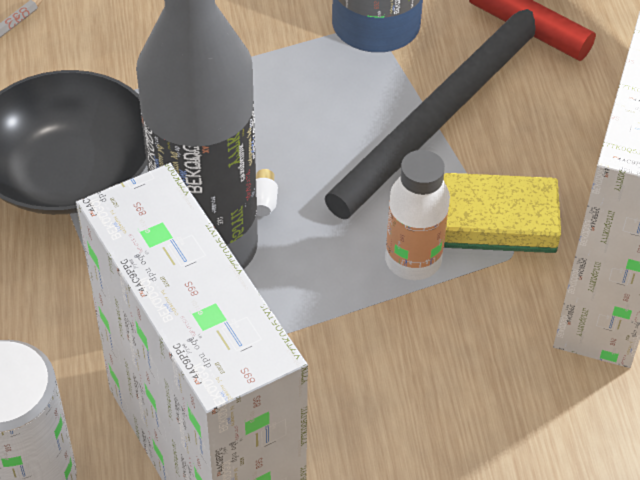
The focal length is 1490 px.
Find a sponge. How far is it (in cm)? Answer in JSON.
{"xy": [503, 213], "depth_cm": 111.0}
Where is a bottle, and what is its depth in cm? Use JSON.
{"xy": [417, 217], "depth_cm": 104.3}
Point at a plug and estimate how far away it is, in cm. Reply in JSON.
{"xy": [266, 192], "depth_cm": 112.4}
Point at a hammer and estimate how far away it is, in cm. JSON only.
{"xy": [458, 93], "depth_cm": 118.7}
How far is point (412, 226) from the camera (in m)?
1.052
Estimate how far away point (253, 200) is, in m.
1.064
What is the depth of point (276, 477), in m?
0.884
